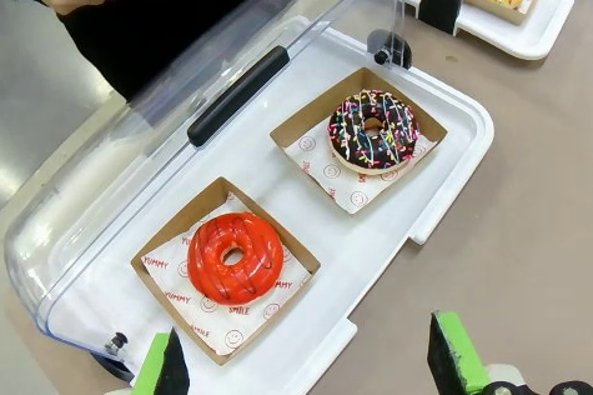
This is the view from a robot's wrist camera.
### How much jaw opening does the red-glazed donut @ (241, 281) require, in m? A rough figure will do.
0.09 metres

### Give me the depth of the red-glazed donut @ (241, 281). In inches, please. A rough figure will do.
16 inches

